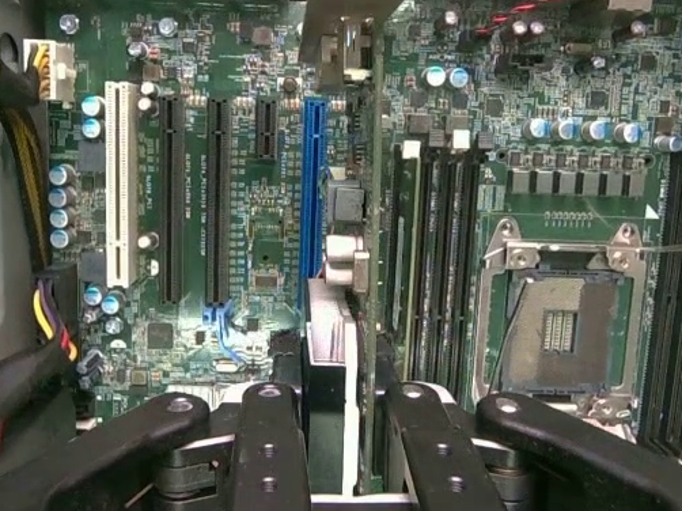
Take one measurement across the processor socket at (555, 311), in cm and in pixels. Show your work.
Actual size: about 7.8 cm
Endpoints: (475, 308), (641, 315)
Size in pixels = sqrt((641 - 475)^2 + (315 - 308)^2) = 166 px
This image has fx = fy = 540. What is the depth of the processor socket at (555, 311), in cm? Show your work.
Depth = focal length * actual size / size in pixels = 540 * 7.8 / 166 = 25.4 cm
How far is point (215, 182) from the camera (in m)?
0.232
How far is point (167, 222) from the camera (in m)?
0.230
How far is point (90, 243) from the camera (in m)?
0.235
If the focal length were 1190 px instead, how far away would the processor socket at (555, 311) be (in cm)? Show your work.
Depth = focal length * actual size / size in pixels = 1190 * 7.8 / 166 = 55.9 cm
